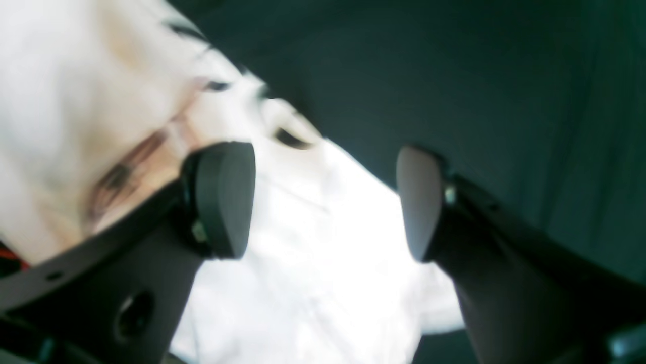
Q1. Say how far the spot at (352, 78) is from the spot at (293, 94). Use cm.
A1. 4.5 cm

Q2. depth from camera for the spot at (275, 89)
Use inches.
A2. 8.0 in

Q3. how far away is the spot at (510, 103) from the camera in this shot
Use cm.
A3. 22.7 cm

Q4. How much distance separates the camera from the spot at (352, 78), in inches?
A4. 8.2 in

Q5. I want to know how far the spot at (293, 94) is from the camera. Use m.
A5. 0.205 m

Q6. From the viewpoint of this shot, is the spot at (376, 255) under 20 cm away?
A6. no

